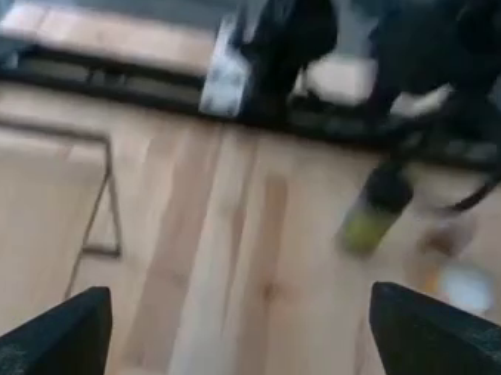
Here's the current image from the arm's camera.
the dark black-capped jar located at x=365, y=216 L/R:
right
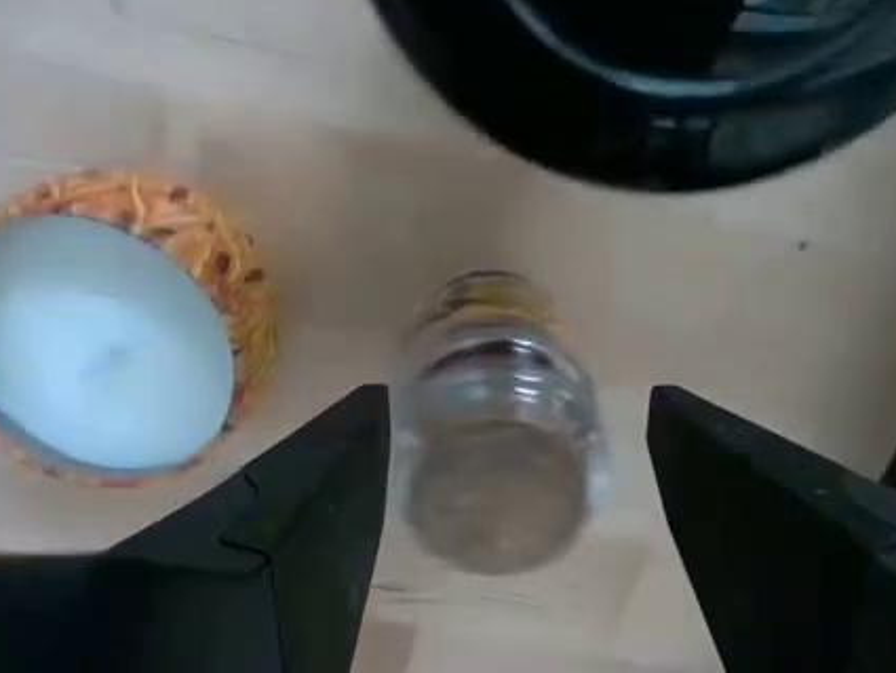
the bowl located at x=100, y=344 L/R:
left
